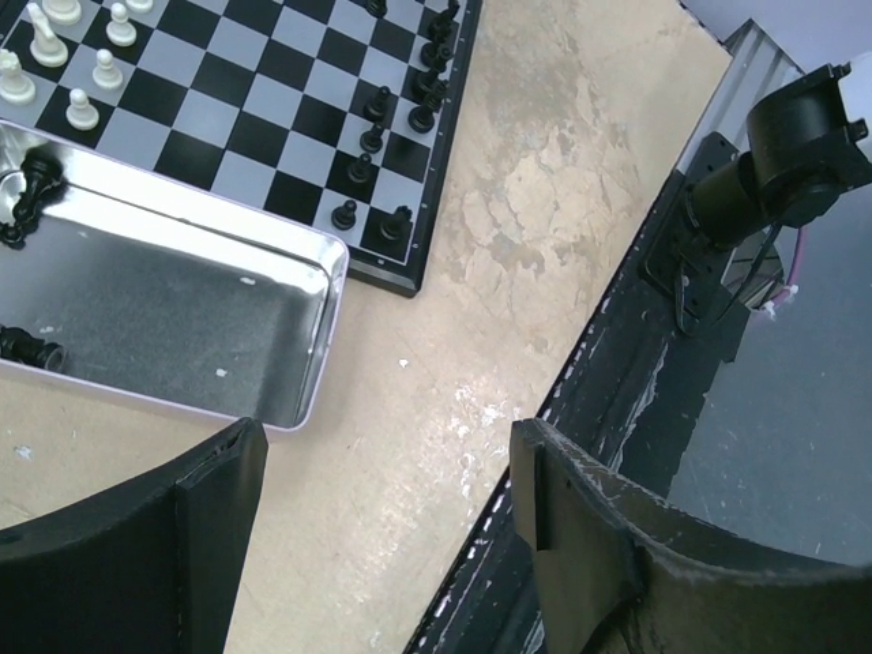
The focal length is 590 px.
- Approach-axis distance from fingertips to the shallow rectangular silver metal tin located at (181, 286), please. Give it in cm.
- Around 16.6 centimetres to go.
- Approach-axis distance from fingertips to the board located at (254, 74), please. Give it in cm.
- Around 29.8 centimetres to go.
- Approach-axis distance from fingertips to the black pawn located at (342, 217), please. Give it in cm.
- Around 22.0 centimetres to go.
- Left or right: which way must the jaws travel to line up with the board?
- For the board, it's left.
- Side offset from my fingertips to the black pawn located at (342, 217)? Give it in cm.
- Roughly 4.4 centimetres to the left for the black pawn located at (342, 217).
- From the wrist camera, does the shallow rectangular silver metal tin show up left or right of the gripper?
- My answer: left.
